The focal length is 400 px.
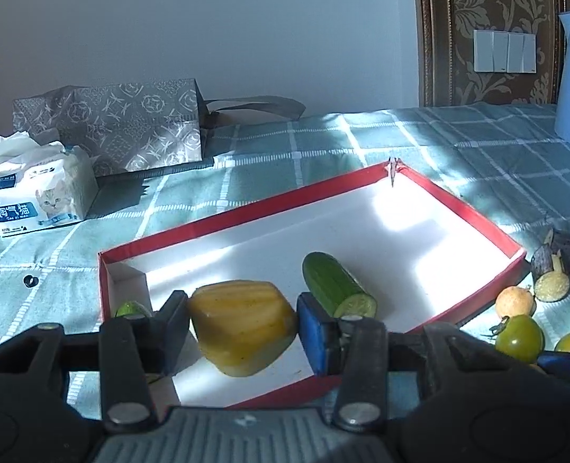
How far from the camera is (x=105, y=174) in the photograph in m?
0.507

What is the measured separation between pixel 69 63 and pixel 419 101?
0.754 m

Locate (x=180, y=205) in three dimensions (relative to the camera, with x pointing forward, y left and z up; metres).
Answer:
(0.449, 0.121, 0.030)

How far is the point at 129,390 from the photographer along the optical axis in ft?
0.220

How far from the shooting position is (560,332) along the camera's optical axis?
0.245 metres

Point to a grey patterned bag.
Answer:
[130,127]

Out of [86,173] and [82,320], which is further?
[86,173]

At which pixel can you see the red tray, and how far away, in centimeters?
(464, 207), 33.7 centimeters

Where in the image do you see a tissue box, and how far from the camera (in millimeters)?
(38, 196), 398 millimeters

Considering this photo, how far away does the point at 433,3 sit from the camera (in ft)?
2.051

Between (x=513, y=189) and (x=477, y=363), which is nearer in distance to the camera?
(x=477, y=363)

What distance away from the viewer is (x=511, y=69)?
2.316 ft

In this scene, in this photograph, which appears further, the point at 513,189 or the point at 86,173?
the point at 86,173

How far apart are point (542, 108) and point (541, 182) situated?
1.140ft

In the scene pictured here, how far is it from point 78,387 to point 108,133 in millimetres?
377

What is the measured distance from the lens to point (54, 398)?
59mm

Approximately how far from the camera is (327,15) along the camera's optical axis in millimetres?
710

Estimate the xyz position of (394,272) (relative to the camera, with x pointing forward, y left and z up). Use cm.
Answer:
(32.1, -9.2, -3.5)

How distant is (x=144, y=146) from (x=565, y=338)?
526 mm

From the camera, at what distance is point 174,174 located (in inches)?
20.58
